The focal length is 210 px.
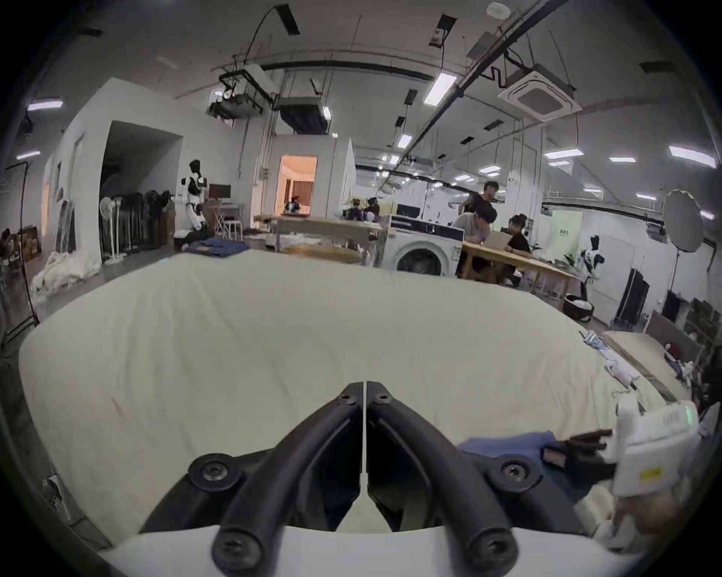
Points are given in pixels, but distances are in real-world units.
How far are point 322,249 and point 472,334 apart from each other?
5.552 ft

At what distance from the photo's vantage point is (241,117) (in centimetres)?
404.6

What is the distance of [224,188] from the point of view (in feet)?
13.816

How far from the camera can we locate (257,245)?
3812mm

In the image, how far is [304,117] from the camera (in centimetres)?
402.9

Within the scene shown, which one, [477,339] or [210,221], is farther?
[210,221]

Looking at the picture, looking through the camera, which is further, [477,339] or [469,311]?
[469,311]

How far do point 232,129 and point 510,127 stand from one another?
874.4 centimetres

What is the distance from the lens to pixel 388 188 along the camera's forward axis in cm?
779.5

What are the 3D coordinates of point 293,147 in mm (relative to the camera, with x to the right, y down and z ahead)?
(-1987, -4191, 5221)

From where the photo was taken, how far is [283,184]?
5.942 metres

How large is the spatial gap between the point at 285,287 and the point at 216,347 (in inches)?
12.67

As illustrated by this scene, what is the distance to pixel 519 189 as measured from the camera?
16.221ft

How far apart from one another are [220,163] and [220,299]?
5873 mm

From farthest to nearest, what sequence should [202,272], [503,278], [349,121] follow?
1. [349,121]
2. [503,278]
3. [202,272]

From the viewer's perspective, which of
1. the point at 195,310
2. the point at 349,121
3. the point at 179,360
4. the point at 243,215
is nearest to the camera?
the point at 179,360

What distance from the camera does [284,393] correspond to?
10.08 inches

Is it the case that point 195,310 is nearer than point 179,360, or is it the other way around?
point 179,360

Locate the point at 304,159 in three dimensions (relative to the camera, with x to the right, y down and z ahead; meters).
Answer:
(-1.713, -3.936, 5.593)

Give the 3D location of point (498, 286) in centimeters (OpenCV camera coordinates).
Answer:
(82.1, -1.6, 111.3)

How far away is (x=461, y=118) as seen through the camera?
5630mm

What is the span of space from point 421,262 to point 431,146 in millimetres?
9214

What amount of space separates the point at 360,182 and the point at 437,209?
128.49 inches
